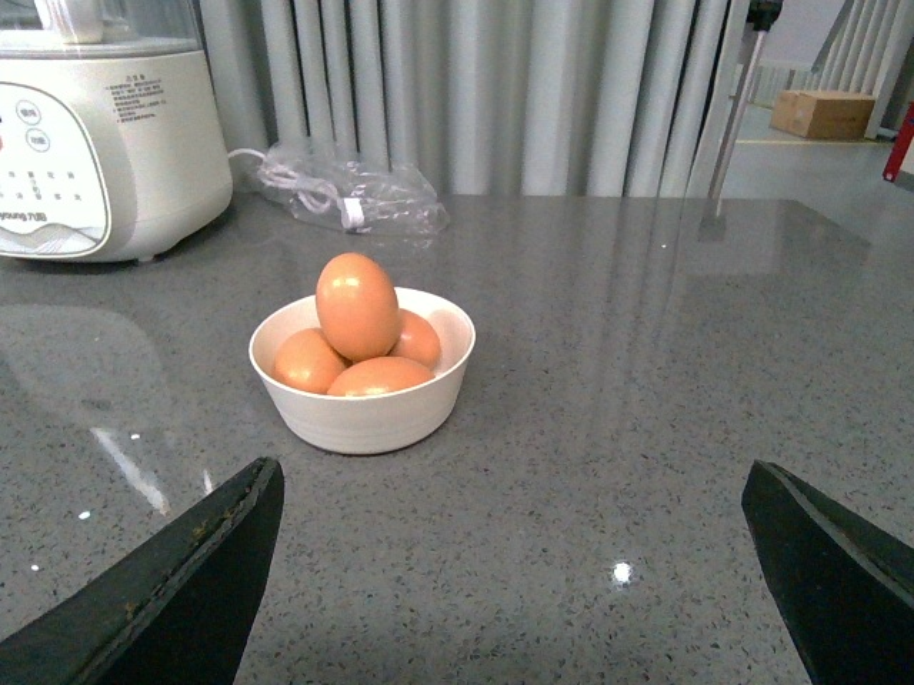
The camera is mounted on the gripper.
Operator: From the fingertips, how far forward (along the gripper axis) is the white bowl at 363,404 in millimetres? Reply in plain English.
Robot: 137 millimeters in the pointing direction.
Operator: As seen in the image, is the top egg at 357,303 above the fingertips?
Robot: Yep.
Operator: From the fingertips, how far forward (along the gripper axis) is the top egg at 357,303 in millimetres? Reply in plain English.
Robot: 184 millimeters in the pointing direction.
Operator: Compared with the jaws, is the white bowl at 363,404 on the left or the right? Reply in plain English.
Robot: I'm going with left.
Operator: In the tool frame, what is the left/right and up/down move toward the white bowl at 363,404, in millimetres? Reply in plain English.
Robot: Shift 52 millimeters to the left and 83 millimeters down.
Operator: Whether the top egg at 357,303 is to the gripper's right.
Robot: nope
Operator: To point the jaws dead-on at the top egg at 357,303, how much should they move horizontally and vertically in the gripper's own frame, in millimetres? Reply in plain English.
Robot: To center the top egg at 357,303 on the tool axis, the gripper moves 59 millimeters to the left and 54 millimeters down.
